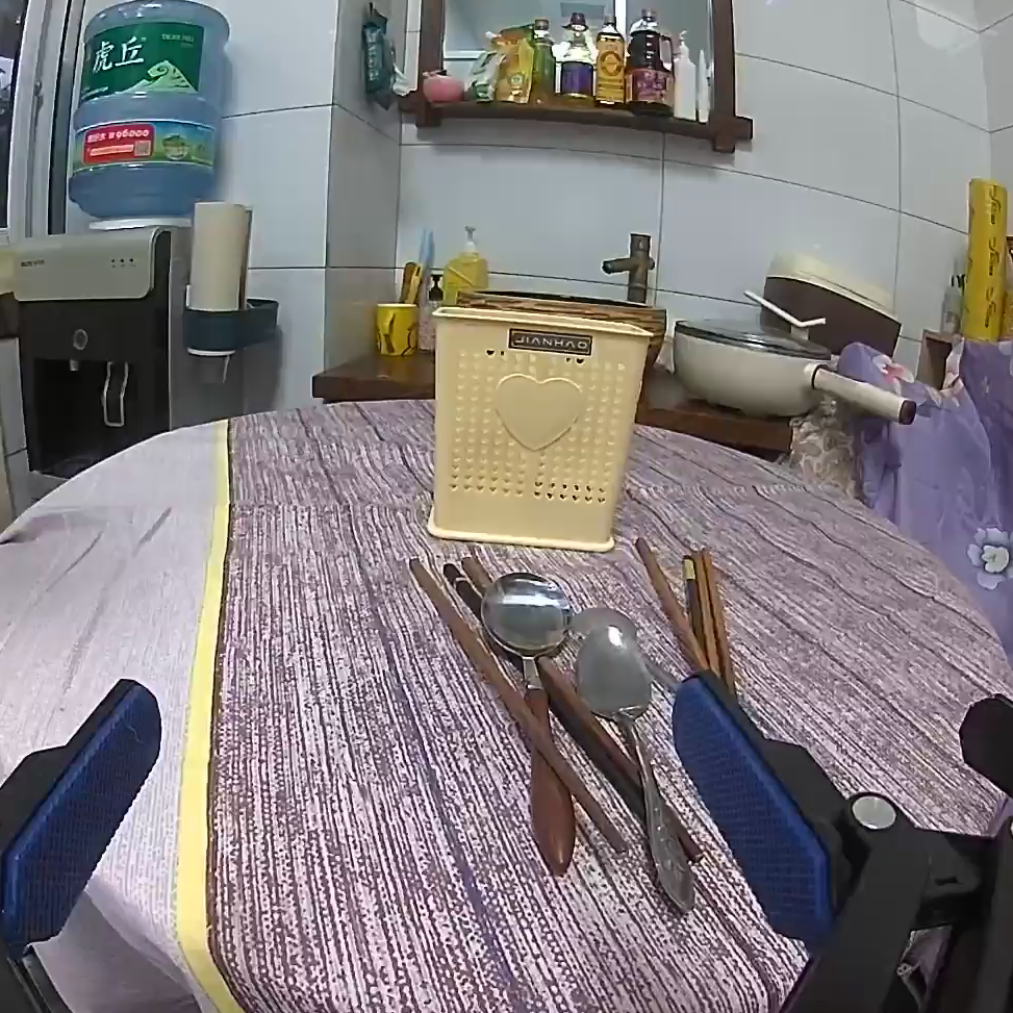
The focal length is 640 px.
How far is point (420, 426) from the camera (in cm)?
72.0
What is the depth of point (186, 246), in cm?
87.2
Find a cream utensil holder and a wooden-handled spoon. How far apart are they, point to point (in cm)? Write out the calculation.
Cream utensil holder: at (536, 423), depth ≈ 41.0 cm
Wooden-handled spoon: at (526, 618), depth ≈ 30.7 cm
Difference in the image plane ≈ 11.1 cm
Depth difference = 41.0 - 30.7 = 10.3 cm
Straight-line distance = sqrt(difference in the image plane^2 + depth difference^2) = sqrt(11.1^2 + 10.3^2) = 15.1 cm
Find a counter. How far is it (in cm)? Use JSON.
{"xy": [373, 842], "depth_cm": 20.1}
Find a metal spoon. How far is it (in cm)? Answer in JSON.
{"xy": [614, 686], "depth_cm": 27.8}
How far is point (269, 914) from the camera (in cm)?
16.7
